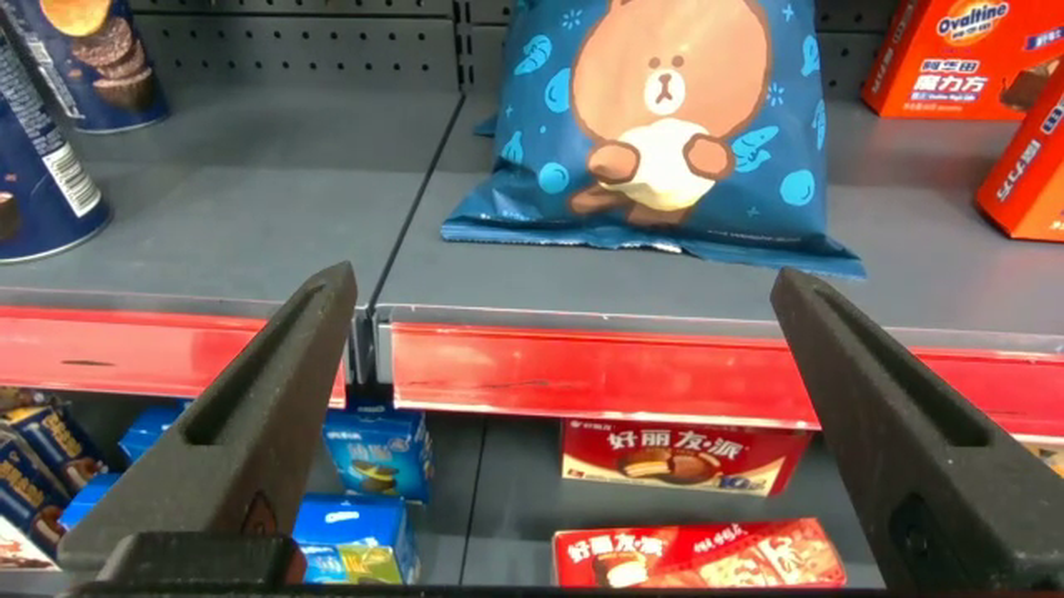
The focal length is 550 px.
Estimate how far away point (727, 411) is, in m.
0.247
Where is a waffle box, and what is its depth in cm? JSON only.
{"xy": [670, 455], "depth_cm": 59.5}
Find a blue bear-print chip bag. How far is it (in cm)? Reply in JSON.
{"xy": [662, 118], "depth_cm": 24.7}
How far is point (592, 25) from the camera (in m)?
0.250
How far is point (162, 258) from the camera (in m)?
0.283
